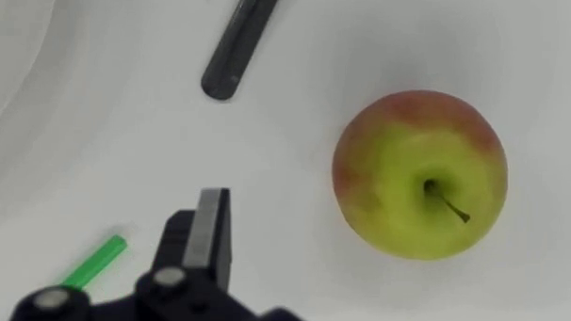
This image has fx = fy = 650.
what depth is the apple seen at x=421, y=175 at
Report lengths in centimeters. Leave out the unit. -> 23.6
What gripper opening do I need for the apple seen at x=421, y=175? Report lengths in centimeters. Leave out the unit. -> 6.5
